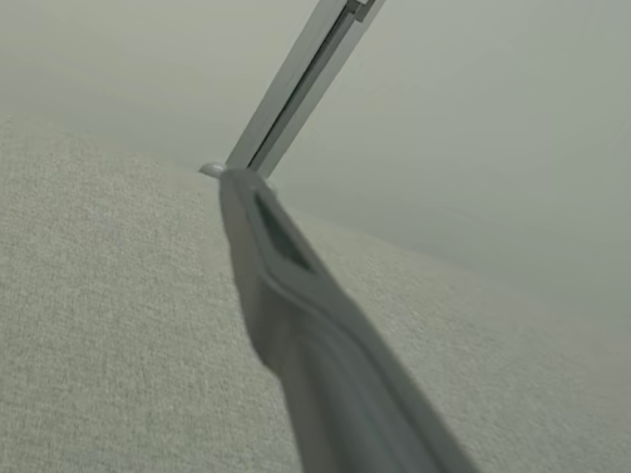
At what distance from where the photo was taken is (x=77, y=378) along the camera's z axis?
0.246 metres

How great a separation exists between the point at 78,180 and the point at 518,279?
765mm

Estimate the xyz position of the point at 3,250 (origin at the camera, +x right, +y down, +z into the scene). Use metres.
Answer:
(-0.146, 0.010, 0.273)

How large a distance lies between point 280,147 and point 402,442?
744 mm

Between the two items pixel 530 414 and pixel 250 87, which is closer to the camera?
pixel 530 414

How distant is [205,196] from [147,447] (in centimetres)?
21.4

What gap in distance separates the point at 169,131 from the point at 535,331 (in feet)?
1.420

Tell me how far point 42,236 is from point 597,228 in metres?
0.836

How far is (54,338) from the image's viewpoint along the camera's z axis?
25.3 centimetres

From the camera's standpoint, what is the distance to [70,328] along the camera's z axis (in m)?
0.262

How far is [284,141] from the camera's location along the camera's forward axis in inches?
31.30

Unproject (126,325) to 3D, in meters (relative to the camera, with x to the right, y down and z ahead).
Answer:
(-0.086, 0.043, 0.283)

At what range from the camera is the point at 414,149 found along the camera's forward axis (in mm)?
839

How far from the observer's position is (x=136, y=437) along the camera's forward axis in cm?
24.4

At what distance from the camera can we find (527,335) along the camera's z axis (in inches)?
20.26

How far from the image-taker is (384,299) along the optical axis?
442 mm

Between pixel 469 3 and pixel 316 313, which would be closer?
pixel 316 313

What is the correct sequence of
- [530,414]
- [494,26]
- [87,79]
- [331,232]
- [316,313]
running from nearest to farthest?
[316,313]
[530,414]
[331,232]
[87,79]
[494,26]

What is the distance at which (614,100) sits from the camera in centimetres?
85.1

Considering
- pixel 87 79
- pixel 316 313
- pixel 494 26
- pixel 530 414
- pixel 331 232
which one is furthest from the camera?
pixel 494 26

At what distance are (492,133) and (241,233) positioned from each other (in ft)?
2.601

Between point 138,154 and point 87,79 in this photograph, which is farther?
point 87,79

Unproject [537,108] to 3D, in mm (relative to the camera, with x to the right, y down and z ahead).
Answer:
(259, -158, 836)
